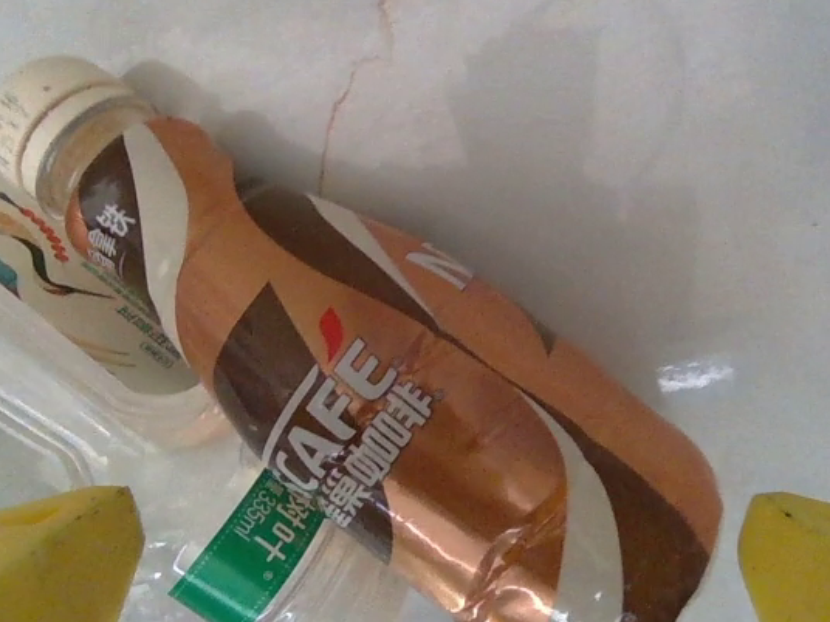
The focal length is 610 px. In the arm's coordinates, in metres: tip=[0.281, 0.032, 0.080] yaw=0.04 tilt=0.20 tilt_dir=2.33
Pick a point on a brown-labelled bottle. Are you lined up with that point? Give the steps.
Brown-labelled bottle: at (397, 392)
Where the gripper would land: (443, 494)
Error right in the picture ≈ -0.009 m
Error up in the picture ≈ 0.015 m
Picture right, in the arm's axes = (cos(yaw), sin(yaw)) = (cos(0.04), sin(0.04)) = (0.999, 0.040)
Picture up, in the arm's axes = (-sin(yaw), cos(yaw)) = (-0.040, 0.999)
Move = error right * picture right + error up * picture up = -0.009 * (0.999, 0.040) + 0.015 * (-0.040, 0.999) = (-0.010, 0.015) m
New position = tip + move = (0.281, 0.032) + (-0.010, 0.015) = (0.271, 0.047) m
Length of the move = sqrt((-0.010)^2 + 0.015^2) = 0.018 m
Lined up (within 0.02 m)? 0.018 < 0.02, so yes
